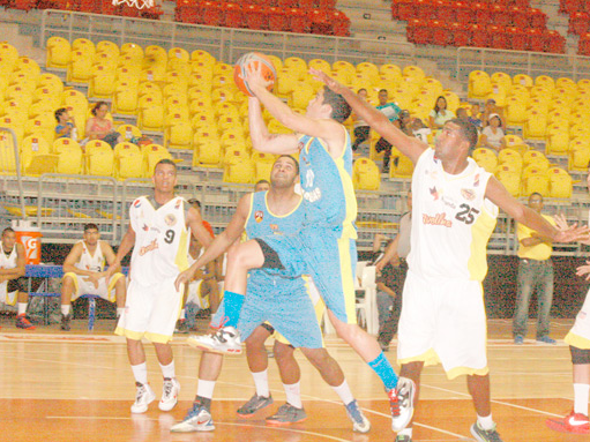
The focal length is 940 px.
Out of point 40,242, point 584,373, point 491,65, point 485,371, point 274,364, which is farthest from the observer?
point 491,65

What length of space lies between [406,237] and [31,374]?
14.6ft

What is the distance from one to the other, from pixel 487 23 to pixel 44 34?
10741 mm

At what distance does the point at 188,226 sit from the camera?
6.95 metres

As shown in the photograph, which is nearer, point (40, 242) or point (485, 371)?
point (485, 371)

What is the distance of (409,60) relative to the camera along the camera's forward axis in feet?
69.0

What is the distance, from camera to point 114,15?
1904 cm

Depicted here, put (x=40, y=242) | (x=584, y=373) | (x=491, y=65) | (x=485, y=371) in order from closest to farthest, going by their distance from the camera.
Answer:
(x=485, y=371) → (x=584, y=373) → (x=40, y=242) → (x=491, y=65)

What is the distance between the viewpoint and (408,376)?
5178 millimetres

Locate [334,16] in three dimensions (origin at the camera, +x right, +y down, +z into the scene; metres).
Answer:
(0.89, -4.62, 21.29)

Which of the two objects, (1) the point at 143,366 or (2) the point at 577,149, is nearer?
(1) the point at 143,366

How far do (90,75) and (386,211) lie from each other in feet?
19.2

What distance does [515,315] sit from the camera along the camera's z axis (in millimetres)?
12612

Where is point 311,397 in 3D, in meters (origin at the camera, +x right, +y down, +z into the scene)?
(0.13, 1.41, 7.52)

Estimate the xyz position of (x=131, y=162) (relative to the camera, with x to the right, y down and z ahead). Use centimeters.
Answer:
(-249, -89, 1422)

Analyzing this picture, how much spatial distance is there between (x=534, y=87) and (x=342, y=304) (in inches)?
627

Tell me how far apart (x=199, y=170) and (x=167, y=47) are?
5072mm

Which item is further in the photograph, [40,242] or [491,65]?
[491,65]

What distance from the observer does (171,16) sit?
2048cm

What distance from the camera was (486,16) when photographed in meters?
22.9

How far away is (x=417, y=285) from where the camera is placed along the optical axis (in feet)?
17.0

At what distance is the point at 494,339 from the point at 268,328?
6.94 meters

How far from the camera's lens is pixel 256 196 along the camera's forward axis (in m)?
6.45
